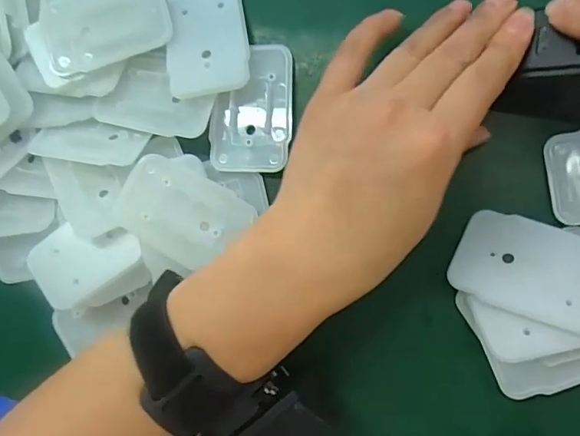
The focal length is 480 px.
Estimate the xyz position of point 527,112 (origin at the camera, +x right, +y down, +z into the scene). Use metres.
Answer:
(0.115, -0.051, 0.233)

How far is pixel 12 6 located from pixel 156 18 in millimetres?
86

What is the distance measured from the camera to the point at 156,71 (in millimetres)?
262

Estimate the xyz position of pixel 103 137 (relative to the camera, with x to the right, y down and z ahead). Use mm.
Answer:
(-103, -44, 267)

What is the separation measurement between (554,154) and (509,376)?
0.352 feet

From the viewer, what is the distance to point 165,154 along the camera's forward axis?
0.259 metres

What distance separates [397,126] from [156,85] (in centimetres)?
14.3

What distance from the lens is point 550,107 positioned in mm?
227

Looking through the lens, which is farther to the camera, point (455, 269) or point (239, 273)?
point (455, 269)

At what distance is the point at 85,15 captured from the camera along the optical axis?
0.851ft

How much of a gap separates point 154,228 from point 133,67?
3.58 inches

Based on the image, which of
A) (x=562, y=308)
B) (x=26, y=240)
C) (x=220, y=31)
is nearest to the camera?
(x=562, y=308)

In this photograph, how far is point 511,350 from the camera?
0.216 m

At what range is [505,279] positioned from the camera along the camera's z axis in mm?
221

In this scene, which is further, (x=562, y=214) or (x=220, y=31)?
(x=220, y=31)

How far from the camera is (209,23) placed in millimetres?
260

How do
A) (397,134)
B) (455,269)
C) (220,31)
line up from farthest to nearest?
(220,31) > (455,269) > (397,134)

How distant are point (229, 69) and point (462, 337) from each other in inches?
7.19

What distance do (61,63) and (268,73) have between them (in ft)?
0.369

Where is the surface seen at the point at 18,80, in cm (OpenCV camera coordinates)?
(-15.1, -7.6, 26.8)

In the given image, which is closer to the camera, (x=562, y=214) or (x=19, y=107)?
(x=562, y=214)

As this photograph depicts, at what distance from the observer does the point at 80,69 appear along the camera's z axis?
0.260m

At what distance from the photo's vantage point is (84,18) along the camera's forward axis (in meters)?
0.259
